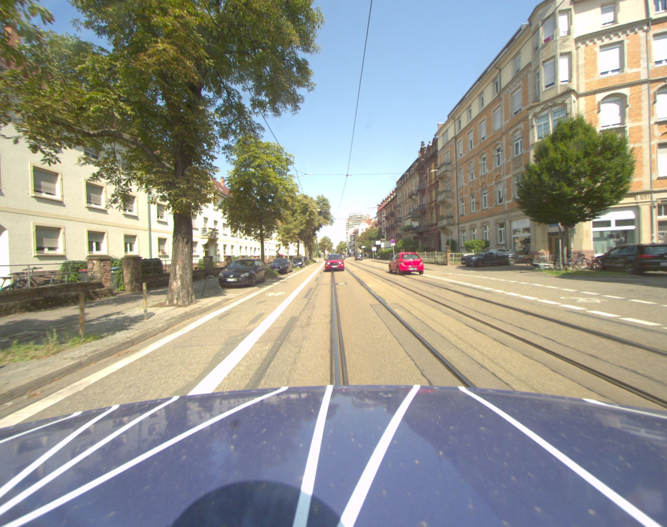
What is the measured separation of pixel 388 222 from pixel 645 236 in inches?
2361

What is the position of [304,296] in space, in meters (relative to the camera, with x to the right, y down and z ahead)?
(-1.17, 1.32, 10.32)

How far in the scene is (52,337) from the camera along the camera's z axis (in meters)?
5.57

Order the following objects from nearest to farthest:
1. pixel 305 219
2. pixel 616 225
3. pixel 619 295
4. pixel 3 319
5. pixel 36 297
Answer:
pixel 3 319
pixel 36 297
pixel 619 295
pixel 616 225
pixel 305 219

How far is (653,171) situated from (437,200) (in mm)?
24191

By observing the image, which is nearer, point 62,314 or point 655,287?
point 62,314

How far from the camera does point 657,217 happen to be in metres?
17.8

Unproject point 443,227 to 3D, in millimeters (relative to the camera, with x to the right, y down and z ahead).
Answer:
(16318, -5368, 38206)

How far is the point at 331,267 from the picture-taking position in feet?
73.5

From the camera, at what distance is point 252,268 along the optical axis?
14.0 m

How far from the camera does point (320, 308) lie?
25.8 ft

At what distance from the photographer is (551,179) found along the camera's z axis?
14.5m

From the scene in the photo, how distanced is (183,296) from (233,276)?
199 inches

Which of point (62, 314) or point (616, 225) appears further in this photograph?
point (616, 225)

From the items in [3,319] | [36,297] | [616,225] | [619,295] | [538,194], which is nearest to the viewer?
[3,319]

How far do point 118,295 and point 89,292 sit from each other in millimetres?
2380

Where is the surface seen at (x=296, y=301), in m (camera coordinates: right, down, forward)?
(-1.35, 1.36, 9.33)

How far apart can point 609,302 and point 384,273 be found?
12741mm

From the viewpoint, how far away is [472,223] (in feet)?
102

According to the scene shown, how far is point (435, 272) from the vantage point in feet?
65.9

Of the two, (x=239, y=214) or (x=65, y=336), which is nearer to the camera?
(x=65, y=336)

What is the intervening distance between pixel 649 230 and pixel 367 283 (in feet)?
67.7

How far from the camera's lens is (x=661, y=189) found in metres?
17.5
